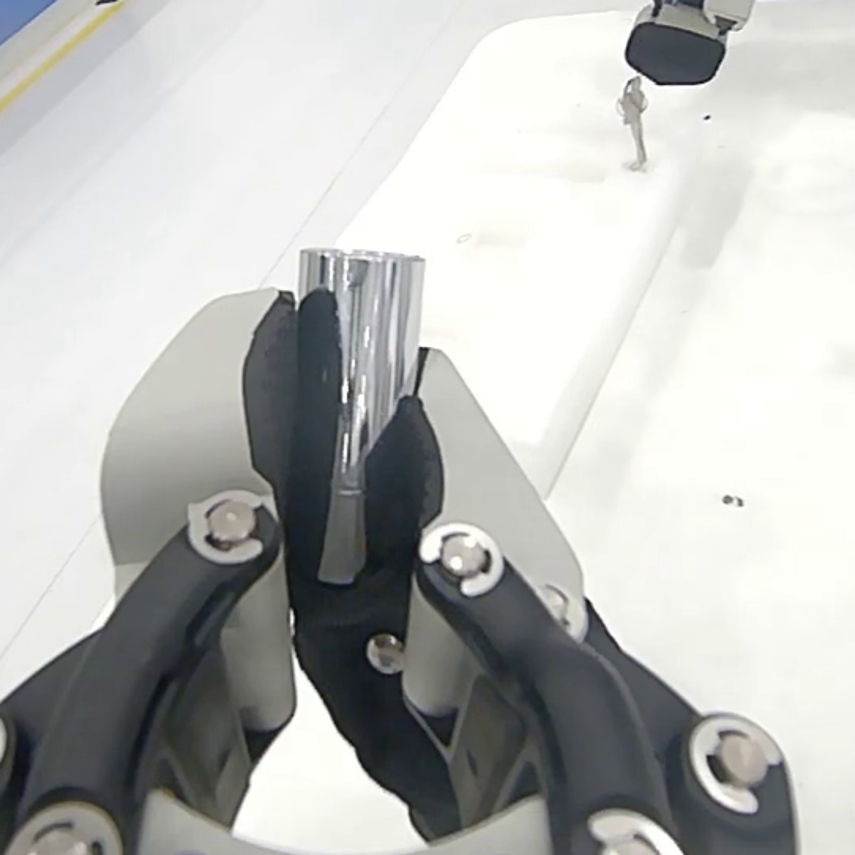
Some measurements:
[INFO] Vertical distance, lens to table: 35.2 cm
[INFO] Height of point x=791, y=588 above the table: 0.0 cm
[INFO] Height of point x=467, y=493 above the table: 26.7 cm
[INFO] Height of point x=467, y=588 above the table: 27.1 cm
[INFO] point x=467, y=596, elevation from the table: 27.1 cm
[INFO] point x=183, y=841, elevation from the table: 28.7 cm
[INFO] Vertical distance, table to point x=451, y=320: 3.1 cm
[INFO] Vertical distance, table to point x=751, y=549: 0.0 cm
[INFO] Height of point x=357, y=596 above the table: 24.8 cm
